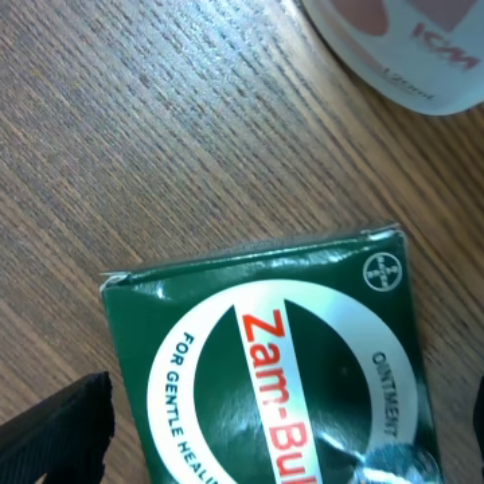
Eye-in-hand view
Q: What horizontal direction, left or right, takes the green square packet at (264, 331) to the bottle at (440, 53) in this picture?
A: right
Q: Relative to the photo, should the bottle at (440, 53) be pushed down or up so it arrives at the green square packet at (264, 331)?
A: down
